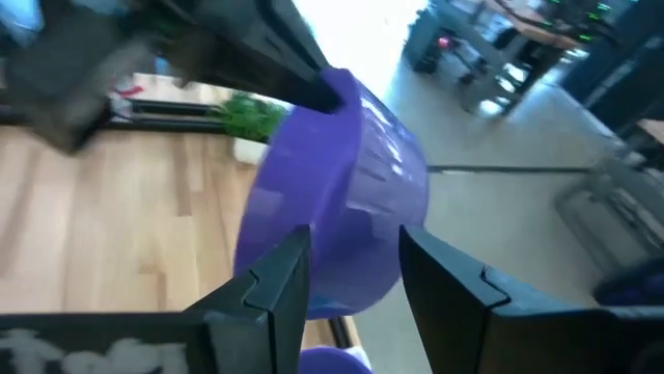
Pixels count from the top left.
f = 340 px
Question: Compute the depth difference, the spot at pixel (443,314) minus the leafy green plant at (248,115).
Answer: Roughly -525mm

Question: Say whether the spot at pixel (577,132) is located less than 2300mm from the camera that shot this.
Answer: No

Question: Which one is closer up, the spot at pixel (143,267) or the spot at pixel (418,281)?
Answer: The spot at pixel (418,281)

